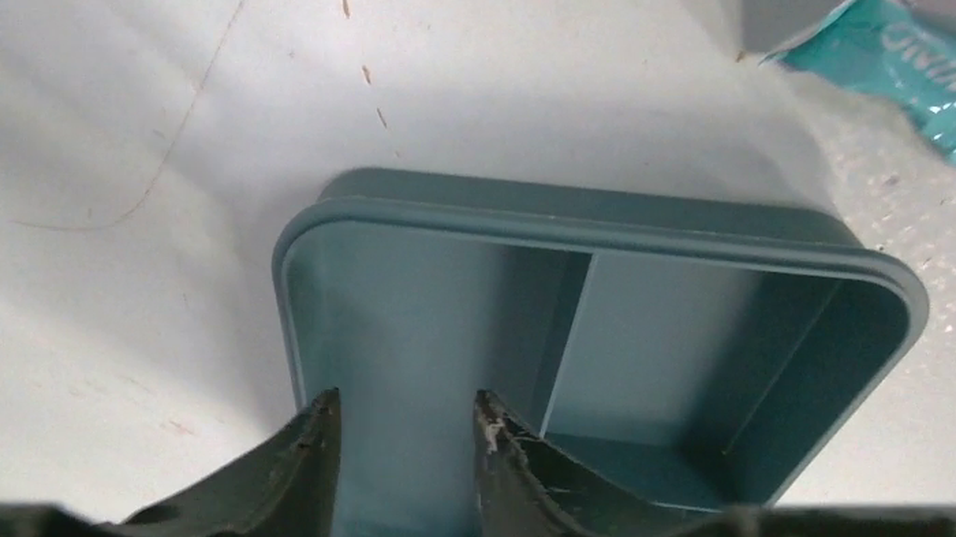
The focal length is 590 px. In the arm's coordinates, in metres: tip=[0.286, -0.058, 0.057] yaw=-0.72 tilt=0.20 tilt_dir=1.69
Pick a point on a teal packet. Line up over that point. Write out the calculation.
Teal packet: at (881, 55)
Going straight down, the gripper lands at: (429, 291)
Error right in the image ≈ 0.086 m
Error up in the image ≈ 0.078 m
Image right, in the arm's axes = (cos(yaw), sin(yaw)) = (cos(-0.72), sin(-0.72)) = (0.752, -0.659)
Image up, in the arm's axes = (-sin(yaw), cos(yaw)) = (0.659, 0.752)
Move = error right * image right + error up * image up = 0.086 * (0.752, -0.659) + 0.078 * (0.659, 0.752) = (0.116, 0.002) m
Target = tip + move = (0.286, -0.058) + (0.116, 0.002) = (0.402, -0.056) m
Length of the move = sqrt(0.116^2 + 0.002^2) = 0.116 m
Already lined up (within 0.02 m)? 0.116 >= 0.02, so no
